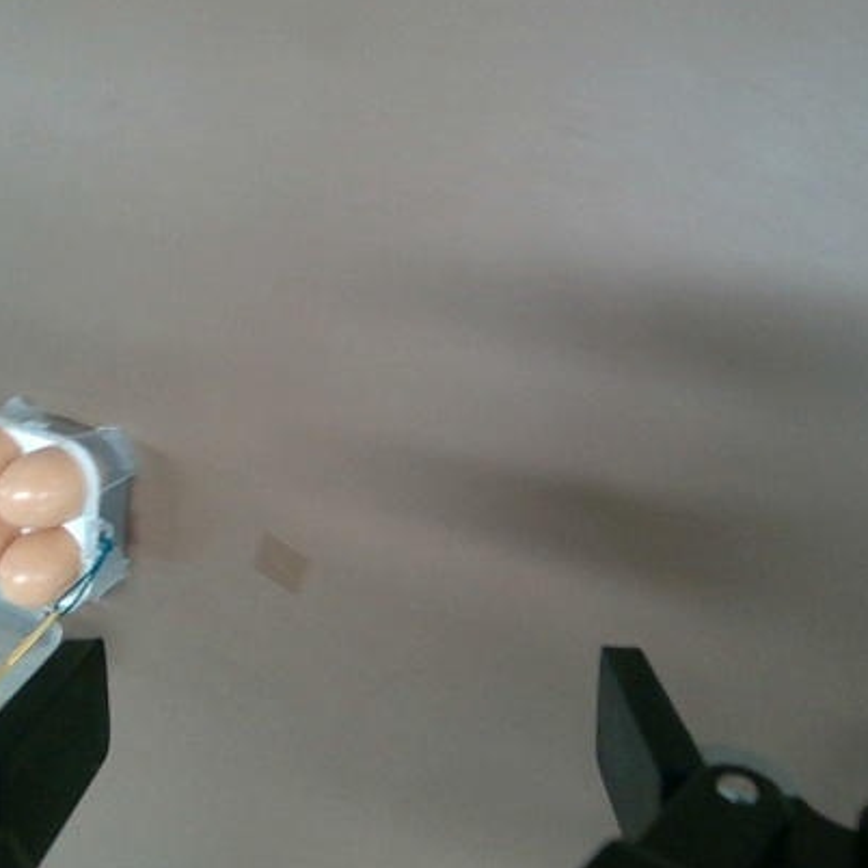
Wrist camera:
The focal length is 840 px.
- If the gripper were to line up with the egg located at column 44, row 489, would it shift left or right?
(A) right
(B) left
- B
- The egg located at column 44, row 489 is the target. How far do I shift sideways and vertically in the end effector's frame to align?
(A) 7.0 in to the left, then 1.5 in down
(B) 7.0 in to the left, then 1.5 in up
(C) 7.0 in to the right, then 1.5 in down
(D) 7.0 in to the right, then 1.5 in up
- A
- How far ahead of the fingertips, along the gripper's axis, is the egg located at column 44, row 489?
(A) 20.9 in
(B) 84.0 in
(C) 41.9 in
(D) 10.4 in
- D
